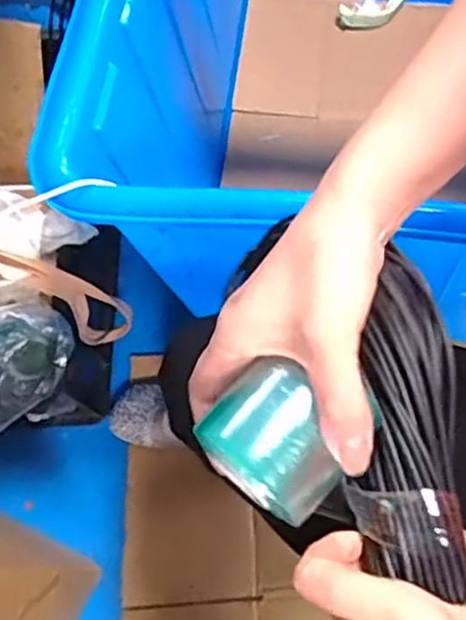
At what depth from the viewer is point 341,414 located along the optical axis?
0.267 m

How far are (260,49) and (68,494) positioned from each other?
0.793m

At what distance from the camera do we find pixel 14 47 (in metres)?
1.011

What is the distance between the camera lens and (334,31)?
1.177 m

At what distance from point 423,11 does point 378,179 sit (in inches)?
42.09

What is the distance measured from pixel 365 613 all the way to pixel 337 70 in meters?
1.074

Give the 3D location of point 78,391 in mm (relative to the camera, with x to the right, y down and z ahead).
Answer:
(-217, 114, 1030)

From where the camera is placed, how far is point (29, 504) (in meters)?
1.044

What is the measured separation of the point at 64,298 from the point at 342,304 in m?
0.648

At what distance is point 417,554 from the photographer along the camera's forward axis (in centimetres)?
28.6

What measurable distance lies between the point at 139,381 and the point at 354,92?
0.630 meters

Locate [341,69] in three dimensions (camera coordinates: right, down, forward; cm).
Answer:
(19.7, -44.1, 117.8)

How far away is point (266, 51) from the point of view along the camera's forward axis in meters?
1.171

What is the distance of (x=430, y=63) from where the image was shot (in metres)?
0.278

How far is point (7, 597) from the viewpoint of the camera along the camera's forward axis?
733 millimetres

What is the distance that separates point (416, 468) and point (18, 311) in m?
0.636

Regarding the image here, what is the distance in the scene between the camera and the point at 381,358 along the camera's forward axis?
32.3 cm

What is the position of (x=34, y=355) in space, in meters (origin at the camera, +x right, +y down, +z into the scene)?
(-0.249, 0.055, 0.918)
